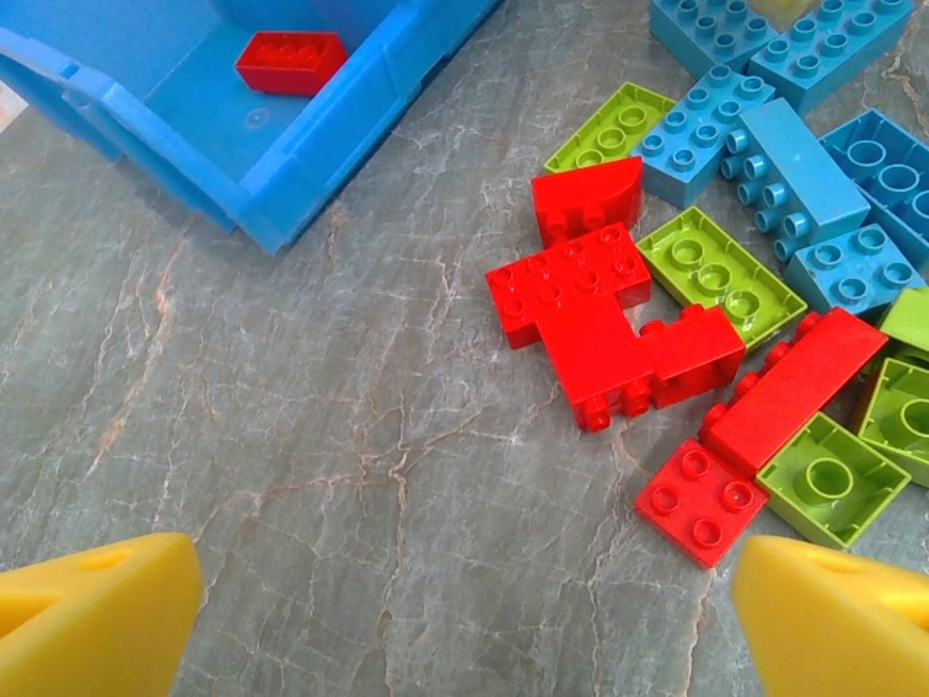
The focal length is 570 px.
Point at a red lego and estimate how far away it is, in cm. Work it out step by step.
Location: (295, 64)
Endpoints: (291, 32), (291, 95)
Span in the image = 95 - 32 = 63 px
Actual span ≈ 3.9 cm
Depth = focal length · actual span / span in the image = 570 · 3.9 / 63 = 35.3 cm
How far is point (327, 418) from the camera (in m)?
0.27
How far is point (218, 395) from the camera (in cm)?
28.8
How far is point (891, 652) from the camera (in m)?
0.06
